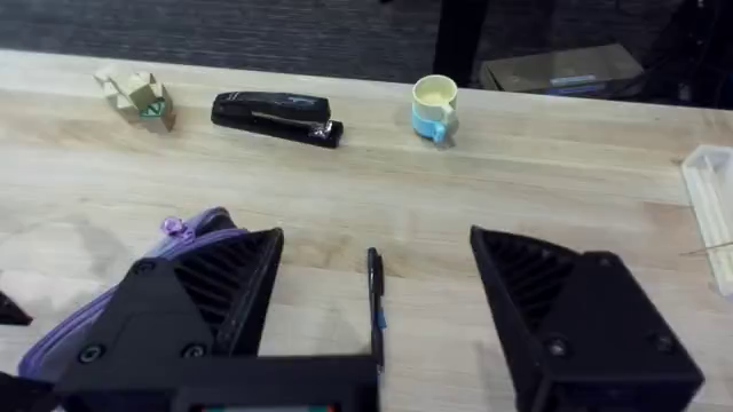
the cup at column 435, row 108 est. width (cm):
5.7
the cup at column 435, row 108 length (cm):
8.5
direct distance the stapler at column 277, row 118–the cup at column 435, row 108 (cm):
20.8
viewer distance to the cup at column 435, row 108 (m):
0.515
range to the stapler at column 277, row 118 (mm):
558
